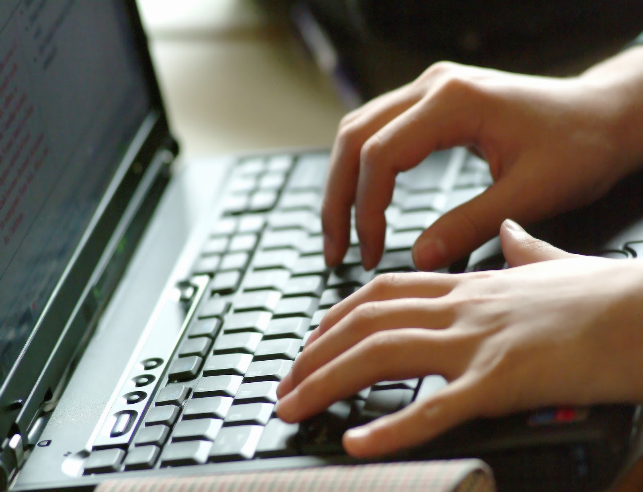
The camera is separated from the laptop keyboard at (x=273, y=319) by 20.8 inches.
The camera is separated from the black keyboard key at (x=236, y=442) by 18.1 inches.
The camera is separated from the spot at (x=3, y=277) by 19.5 inches.
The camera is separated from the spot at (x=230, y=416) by 18.6 inches.
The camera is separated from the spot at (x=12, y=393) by 19.3 inches.
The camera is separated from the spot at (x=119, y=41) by 24.8 inches.
